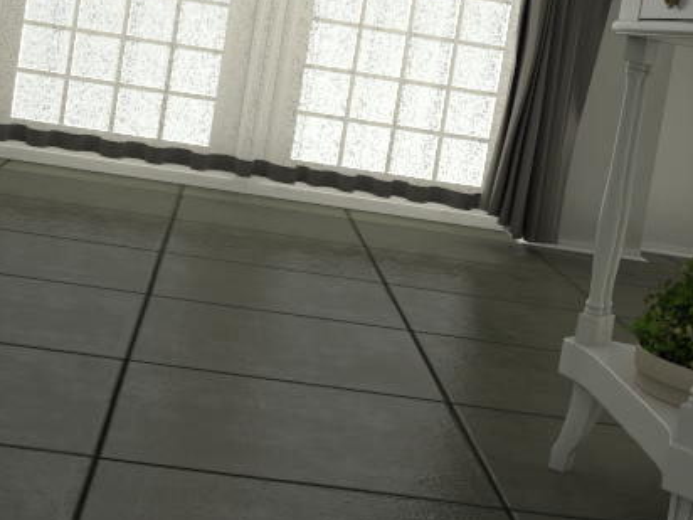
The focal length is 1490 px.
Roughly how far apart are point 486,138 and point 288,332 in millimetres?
2131

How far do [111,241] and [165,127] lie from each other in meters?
1.12

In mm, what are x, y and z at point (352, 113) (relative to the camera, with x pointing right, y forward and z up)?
(20, 4996, 495)

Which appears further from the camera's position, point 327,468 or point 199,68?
point 199,68

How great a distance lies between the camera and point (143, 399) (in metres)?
2.42

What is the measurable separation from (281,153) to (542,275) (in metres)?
1.02

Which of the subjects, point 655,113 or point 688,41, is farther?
point 655,113

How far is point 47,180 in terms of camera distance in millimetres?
4858

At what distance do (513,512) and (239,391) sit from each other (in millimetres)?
619

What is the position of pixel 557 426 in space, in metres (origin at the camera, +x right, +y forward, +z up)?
(0.38, 2.67, -0.30)

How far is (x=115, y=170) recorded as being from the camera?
5.29 metres

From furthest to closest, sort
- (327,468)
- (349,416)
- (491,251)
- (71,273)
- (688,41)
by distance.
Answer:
1. (491,251)
2. (71,273)
3. (349,416)
4. (327,468)
5. (688,41)

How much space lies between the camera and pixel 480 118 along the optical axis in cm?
500

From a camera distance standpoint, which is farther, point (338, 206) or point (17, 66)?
point (338, 206)

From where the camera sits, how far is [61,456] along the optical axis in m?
2.07

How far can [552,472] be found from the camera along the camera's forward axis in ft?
7.80

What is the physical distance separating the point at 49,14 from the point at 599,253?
2.99 m

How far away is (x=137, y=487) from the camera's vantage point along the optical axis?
6.55ft

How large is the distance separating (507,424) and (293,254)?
5.24 feet

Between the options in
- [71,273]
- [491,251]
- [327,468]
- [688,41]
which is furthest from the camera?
[491,251]

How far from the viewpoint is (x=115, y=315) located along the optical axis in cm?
301

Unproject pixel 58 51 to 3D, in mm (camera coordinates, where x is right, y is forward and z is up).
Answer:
(-947, 4861, 686)

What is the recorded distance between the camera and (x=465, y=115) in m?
5.05
